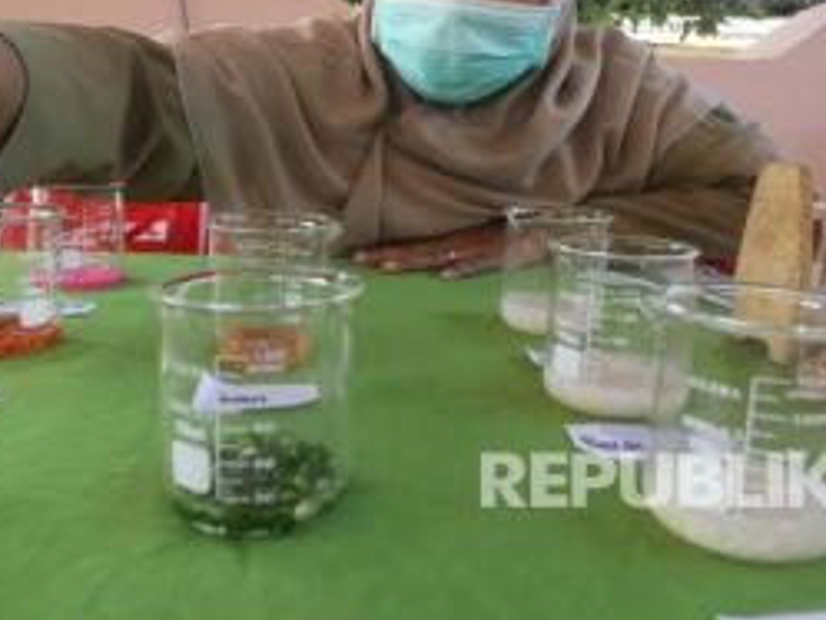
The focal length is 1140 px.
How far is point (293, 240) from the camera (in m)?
0.652
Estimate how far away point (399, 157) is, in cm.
93.0
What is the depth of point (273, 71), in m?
0.898
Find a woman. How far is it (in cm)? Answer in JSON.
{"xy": [300, 91], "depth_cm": 90.9}
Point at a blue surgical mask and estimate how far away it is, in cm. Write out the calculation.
Pixel: (459, 41)
Edge pixels: (373, 34), (545, 48)
Size in pixels = √((545 - 373)² + (48 - 34)²) = 173 px
True size ≈ 13.1 cm
Distance from the camera = focal length × true size / size in pixels = 1140 × 13.1 / 173 = 86.3 cm
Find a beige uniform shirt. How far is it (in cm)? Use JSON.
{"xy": [157, 150], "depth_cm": 83.3}
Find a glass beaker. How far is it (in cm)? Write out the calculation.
Pixel: (761, 419)
Edge pixels: (748, 558), (774, 290)
Size in pixels = √((774 - 748)² + (558 - 290)²) = 269 px
True size ≈ 10.2 cm
Distance from the camera = focal length × true size / size in pixels = 1140 × 10.2 / 269 = 43.2 cm
